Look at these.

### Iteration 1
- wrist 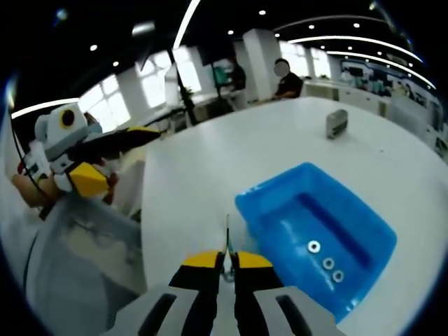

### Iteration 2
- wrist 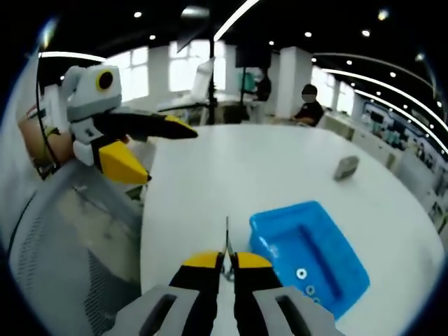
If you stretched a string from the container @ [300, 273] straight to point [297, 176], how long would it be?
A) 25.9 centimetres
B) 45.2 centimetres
A) 25.9 centimetres
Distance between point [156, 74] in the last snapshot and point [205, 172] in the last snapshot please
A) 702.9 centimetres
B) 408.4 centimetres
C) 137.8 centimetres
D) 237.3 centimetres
B) 408.4 centimetres
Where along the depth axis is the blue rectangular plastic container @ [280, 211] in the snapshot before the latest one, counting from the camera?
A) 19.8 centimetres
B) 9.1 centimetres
A) 19.8 centimetres
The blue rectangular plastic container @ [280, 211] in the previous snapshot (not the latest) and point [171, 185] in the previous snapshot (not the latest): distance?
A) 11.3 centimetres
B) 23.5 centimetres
B) 23.5 centimetres
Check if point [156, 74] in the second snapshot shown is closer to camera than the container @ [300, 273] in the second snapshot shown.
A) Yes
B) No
B) No
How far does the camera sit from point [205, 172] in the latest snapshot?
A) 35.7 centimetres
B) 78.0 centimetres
A) 35.7 centimetres
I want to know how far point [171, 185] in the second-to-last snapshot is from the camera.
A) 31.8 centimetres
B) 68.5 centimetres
A) 31.8 centimetres
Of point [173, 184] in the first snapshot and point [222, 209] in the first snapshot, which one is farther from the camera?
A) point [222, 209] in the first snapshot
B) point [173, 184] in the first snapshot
B) point [173, 184] in the first snapshot
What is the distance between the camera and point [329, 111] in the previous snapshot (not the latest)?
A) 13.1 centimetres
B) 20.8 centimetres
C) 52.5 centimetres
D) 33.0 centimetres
C) 52.5 centimetres
